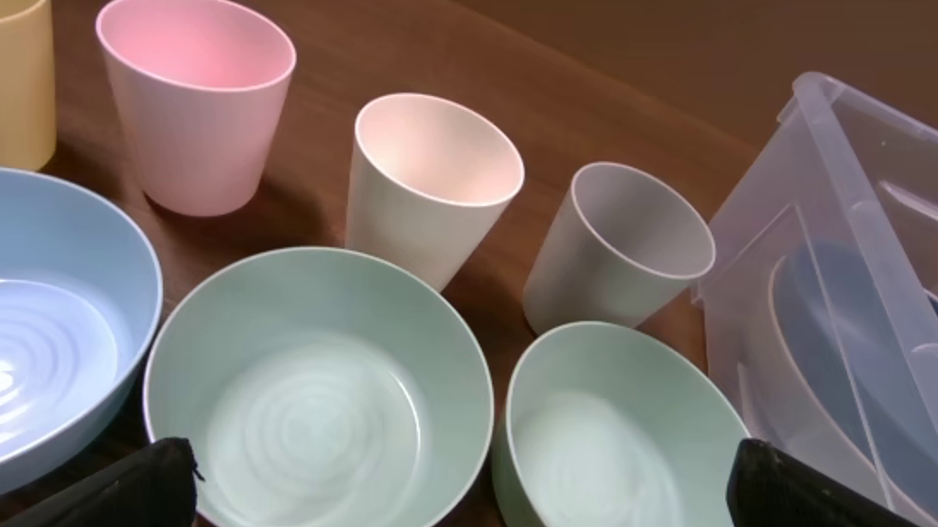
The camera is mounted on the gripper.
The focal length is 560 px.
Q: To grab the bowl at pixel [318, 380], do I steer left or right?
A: left
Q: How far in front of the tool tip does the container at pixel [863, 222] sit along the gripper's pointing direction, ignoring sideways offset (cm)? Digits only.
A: 14.1
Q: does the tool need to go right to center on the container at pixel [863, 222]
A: Yes.
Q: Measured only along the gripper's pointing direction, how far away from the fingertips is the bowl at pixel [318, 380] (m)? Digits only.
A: 0.125
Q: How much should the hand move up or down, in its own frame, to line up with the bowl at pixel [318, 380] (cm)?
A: down 7.7
